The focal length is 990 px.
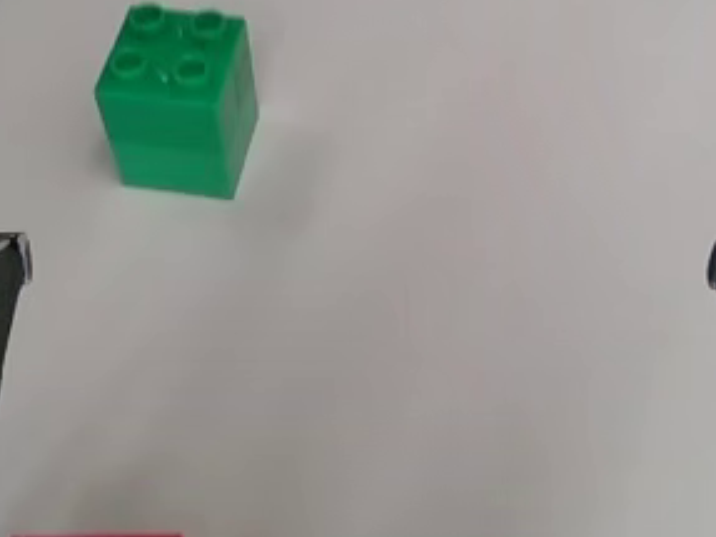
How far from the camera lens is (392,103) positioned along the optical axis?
0.913ft

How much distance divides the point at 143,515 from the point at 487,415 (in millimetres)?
77

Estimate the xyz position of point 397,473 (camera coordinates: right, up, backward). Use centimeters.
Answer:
(0.8, -4.4, -21.5)

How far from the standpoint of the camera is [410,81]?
28.3 centimetres

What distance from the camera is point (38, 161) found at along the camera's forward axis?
10.42 inches

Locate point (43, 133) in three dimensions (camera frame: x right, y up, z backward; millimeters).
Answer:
(-88, 38, -271)

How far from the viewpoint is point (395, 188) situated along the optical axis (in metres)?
0.261

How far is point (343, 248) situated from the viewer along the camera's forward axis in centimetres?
25.0

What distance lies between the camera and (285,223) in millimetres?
254

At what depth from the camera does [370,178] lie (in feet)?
0.862

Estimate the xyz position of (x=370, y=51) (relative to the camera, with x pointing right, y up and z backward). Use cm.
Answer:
(0.4, 6.5, -29.0)

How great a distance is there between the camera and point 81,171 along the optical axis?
26.3 centimetres

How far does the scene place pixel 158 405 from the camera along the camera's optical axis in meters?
0.224

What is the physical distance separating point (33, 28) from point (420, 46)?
0.119 meters
